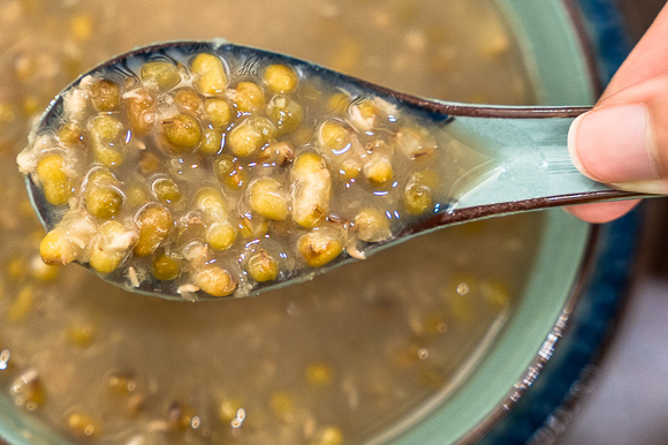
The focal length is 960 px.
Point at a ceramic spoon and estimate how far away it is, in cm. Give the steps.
Location: (478, 128)
Edge pixels: (36, 133), (635, 197)
Span in pixels = √((635 - 36)² + (197 - 133)²) = 602 px
True span ≈ 10.4 cm
Depth = focal length · true span / span in pixels = 960 · 10.4 / 602 = 16.6 cm
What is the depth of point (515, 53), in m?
0.194
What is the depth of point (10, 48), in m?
0.191
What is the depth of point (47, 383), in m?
0.186
